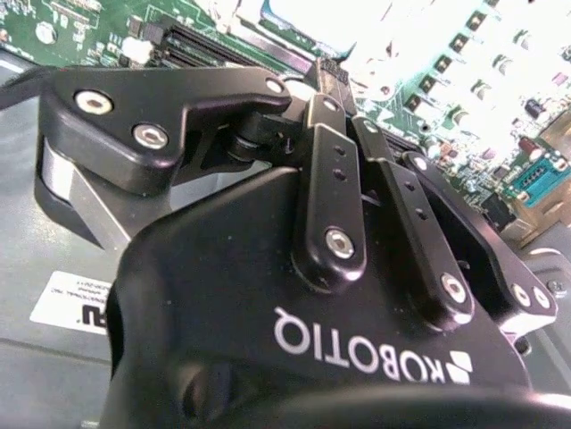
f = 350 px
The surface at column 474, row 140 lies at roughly 18 cm from the camera.
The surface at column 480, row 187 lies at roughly 20 cm from the camera.
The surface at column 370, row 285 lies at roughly 8 cm from the camera.
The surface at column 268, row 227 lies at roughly 8 cm from the camera.
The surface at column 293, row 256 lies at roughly 7 cm from the camera.
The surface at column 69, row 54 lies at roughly 14 cm from the camera.
